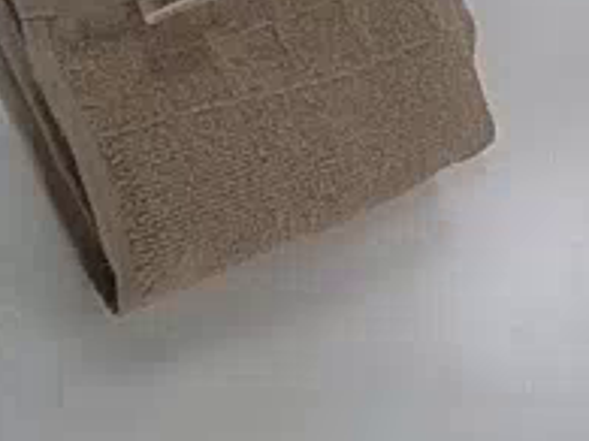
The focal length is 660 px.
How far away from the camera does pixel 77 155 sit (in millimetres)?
219

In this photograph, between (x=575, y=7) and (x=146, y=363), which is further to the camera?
(x=575, y=7)

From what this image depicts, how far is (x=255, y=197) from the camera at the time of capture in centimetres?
24.2

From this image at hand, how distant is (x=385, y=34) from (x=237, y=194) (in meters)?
0.100

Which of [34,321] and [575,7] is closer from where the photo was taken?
[34,321]

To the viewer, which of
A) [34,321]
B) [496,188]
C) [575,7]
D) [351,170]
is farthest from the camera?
[575,7]

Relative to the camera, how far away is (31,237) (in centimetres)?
23.0

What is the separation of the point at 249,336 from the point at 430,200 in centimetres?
11.1

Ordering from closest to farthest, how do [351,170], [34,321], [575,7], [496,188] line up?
[34,321] < [351,170] < [496,188] < [575,7]

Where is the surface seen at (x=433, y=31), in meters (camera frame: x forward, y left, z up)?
(0.288, -0.059, 0.082)

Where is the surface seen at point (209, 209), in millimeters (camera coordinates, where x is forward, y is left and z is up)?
(233, 31, 4)

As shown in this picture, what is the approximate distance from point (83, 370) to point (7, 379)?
0.083 feet

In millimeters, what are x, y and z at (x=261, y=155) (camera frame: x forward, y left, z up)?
(247, 13, 25)

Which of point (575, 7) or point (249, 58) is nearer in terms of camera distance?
point (249, 58)

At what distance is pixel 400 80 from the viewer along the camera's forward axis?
0.914 ft

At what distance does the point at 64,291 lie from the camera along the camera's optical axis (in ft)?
0.759

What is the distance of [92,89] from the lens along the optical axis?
0.227 m

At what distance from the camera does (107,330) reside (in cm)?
23.5

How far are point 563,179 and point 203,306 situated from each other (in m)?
0.207

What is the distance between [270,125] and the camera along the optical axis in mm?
251

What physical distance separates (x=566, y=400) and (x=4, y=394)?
0.800 feet

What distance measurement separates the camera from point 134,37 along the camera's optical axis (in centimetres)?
23.9

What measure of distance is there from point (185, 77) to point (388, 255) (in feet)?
0.389
